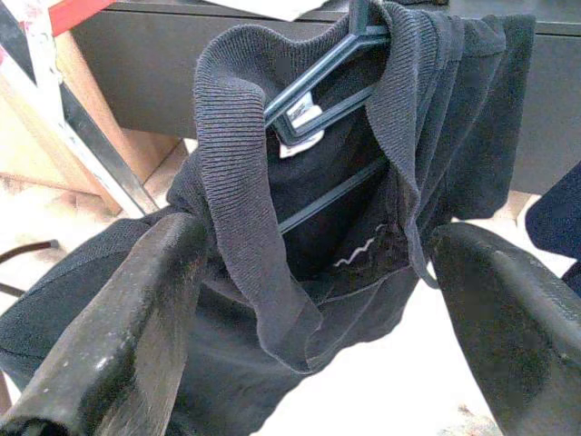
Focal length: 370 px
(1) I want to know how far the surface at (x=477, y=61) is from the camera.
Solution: 16.8 centimeters.
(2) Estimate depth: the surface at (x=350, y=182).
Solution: 17.6 centimeters.
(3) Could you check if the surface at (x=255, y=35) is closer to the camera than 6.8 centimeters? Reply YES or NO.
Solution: NO.
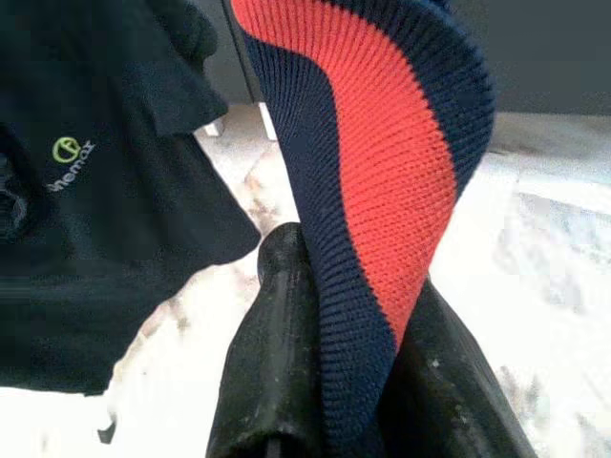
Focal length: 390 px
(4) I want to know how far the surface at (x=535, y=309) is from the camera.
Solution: 71.9 centimeters.
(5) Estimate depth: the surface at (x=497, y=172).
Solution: 88.8 centimeters.
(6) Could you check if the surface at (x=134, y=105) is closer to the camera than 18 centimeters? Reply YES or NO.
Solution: NO.
